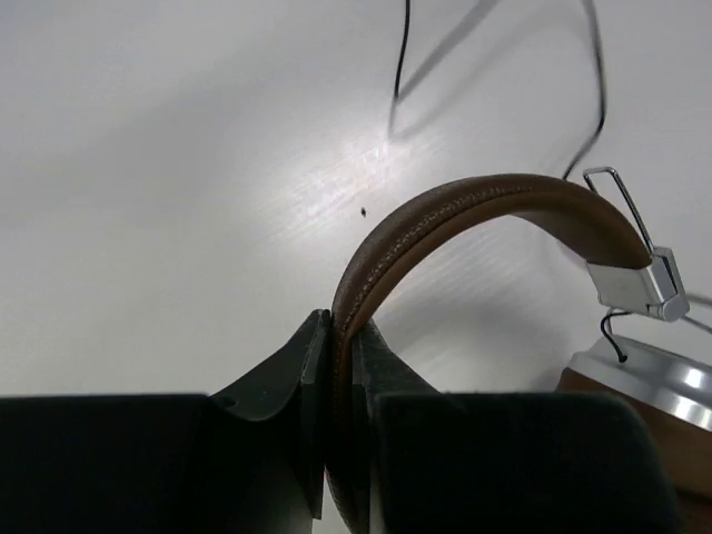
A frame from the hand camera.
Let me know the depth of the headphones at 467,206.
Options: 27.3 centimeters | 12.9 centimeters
12.9 centimeters
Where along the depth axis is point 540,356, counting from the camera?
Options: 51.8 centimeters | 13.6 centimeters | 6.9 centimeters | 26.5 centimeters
26.5 centimeters
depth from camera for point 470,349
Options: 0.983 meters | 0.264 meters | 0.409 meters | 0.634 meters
0.264 meters
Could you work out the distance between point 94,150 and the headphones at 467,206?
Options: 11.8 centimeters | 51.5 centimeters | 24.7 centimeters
24.7 centimeters
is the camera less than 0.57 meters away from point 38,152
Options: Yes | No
Yes
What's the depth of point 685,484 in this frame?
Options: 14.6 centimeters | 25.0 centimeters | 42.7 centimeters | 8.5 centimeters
14.6 centimeters
